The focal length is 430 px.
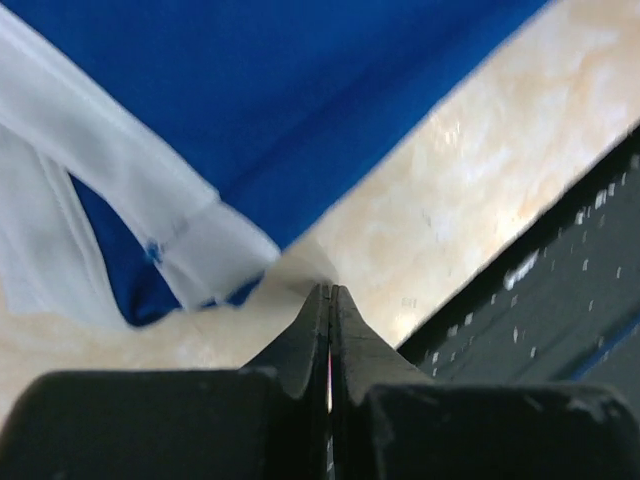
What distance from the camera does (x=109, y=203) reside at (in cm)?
12.2

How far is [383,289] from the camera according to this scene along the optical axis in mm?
158

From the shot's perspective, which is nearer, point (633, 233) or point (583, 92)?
point (583, 92)

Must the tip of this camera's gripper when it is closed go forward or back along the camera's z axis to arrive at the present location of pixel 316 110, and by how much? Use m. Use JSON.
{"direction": "back", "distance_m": 0.019}

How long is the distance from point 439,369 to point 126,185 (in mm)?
133

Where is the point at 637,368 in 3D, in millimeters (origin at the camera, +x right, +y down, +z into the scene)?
(145, 59, 191)

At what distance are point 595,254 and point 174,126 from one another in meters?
0.164

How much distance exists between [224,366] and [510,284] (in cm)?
11.3

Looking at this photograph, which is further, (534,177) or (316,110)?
(534,177)

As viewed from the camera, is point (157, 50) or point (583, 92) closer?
point (157, 50)

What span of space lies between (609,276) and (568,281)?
0.064 feet

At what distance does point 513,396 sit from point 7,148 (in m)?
0.133

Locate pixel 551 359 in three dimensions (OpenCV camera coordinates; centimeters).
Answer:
(10.0, 5.1, 18.2)

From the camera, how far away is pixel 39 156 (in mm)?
116

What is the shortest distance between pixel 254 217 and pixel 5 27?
78mm

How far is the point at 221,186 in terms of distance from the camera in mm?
132

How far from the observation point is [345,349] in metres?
0.088

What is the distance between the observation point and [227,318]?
0.149 meters

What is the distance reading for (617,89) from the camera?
0.151 m

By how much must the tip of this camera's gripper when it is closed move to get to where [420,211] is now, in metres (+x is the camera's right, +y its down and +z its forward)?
(0.032, -0.029, 0.002)

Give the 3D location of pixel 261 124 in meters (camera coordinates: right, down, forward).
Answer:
(-0.017, -0.034, 0.129)

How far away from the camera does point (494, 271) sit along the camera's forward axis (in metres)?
0.165

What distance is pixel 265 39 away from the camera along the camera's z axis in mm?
120

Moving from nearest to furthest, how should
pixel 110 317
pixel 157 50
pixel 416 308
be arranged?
1. pixel 157 50
2. pixel 110 317
3. pixel 416 308

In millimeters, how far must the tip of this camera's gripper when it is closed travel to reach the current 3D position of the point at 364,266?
16

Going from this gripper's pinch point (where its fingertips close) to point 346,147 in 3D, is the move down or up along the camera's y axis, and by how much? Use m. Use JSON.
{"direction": "up", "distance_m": 0.048}

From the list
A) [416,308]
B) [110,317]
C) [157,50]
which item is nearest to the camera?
[157,50]
